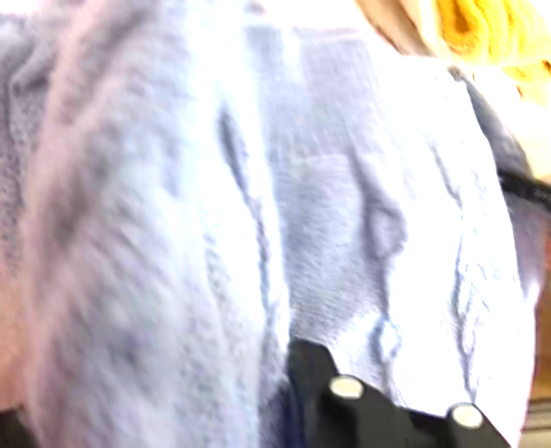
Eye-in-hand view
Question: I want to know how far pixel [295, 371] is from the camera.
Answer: Around 0.086 m

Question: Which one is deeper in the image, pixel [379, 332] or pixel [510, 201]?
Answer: Pixel [510, 201]

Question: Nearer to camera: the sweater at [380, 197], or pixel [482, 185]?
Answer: The sweater at [380, 197]

